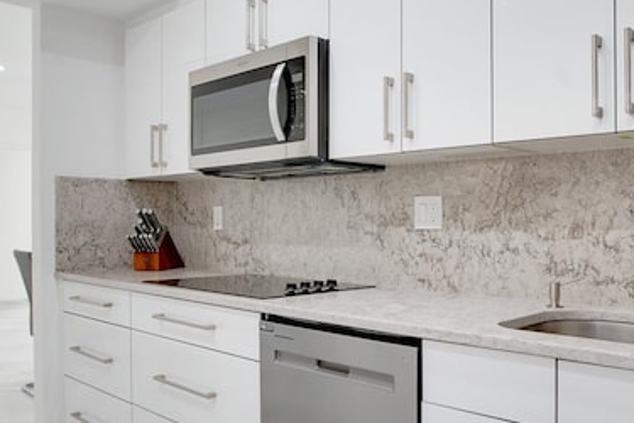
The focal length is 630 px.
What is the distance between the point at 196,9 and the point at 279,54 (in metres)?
0.70

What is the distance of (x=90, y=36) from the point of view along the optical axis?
3.11 m

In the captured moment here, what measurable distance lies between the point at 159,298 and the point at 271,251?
26.1 inches

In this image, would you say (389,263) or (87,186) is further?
(87,186)

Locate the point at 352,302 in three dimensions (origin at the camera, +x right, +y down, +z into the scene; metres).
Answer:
(0.11, 0.28, 1.94)

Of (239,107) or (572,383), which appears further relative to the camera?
(239,107)

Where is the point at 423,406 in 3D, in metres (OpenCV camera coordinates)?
(0.26, 0.47, 1.52)

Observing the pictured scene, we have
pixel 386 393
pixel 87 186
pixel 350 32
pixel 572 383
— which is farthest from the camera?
pixel 87 186

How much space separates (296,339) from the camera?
70.5 inches

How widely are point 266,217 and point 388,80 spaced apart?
42.4 inches

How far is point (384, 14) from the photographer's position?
6.72 feet

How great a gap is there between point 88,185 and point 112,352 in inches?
35.9

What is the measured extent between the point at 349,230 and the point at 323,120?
532 millimetres

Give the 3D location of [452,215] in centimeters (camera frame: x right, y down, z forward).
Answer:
(47, 2, 223)

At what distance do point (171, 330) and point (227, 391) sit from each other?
0.37 meters

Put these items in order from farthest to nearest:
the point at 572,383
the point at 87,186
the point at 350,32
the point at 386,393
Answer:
1. the point at 87,186
2. the point at 350,32
3. the point at 386,393
4. the point at 572,383

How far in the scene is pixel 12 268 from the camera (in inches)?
329

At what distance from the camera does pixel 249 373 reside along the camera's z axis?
1.95m

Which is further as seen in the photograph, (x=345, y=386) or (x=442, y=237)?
(x=442, y=237)

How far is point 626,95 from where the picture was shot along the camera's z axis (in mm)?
1545

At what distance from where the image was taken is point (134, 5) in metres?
3.01

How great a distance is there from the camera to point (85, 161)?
3065 mm

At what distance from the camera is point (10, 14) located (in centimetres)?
398
